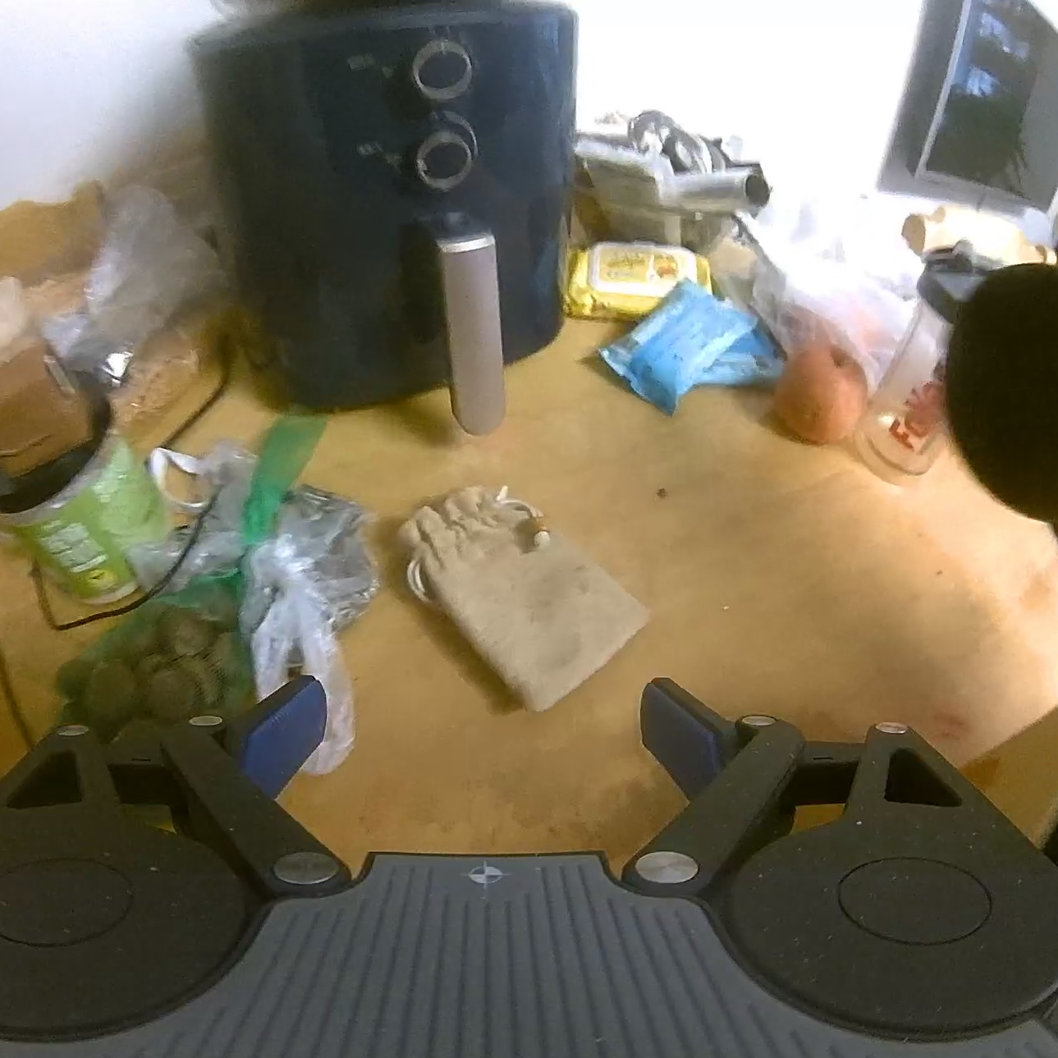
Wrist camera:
From the image, the width of the beige drawstring pouch @ (529, 600) is estimated at 77 millimetres.
Of the pair the plastic bag @ (300, 623) and the worktop @ (776, 575), the one farther out is the worktop.
The distance separating the beige drawstring pouch @ (529, 600) and the worktop @ (776, 575) is roughly 161 millimetres.
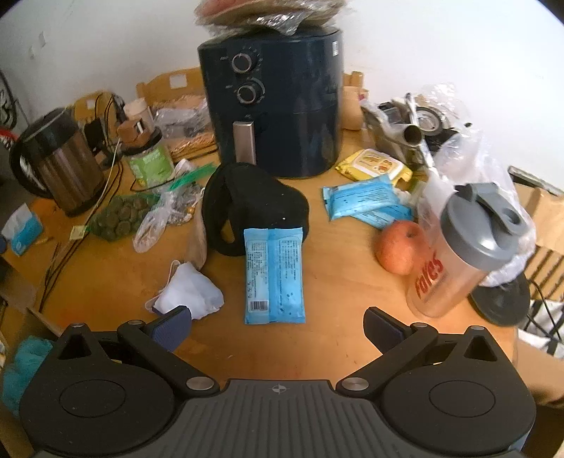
The distance separating the black air fryer @ (279, 99) and the shaker bottle @ (465, 254) is roughly 326 millimetres.
